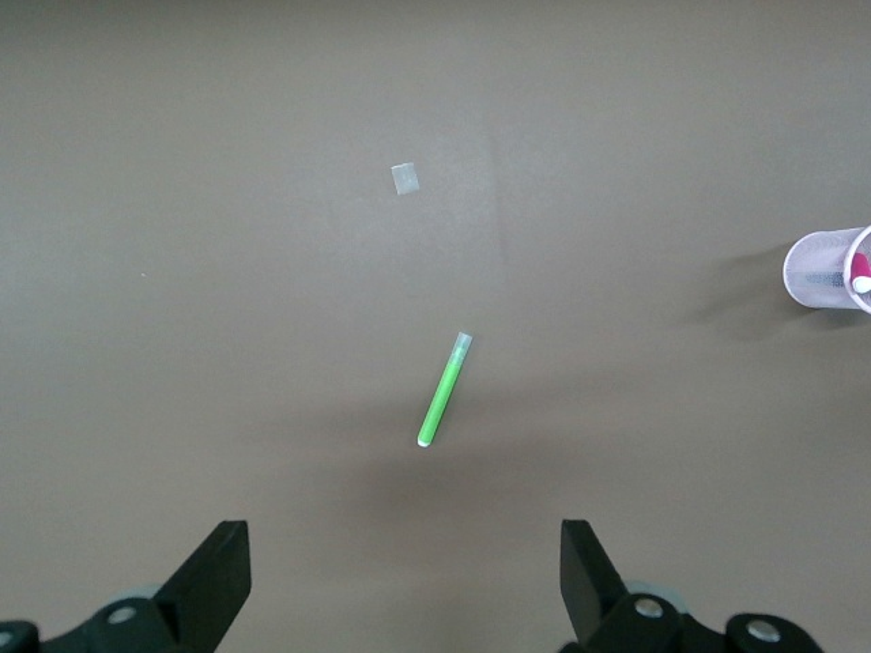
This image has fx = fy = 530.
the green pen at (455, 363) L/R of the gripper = right
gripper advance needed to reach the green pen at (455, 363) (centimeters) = 40.8
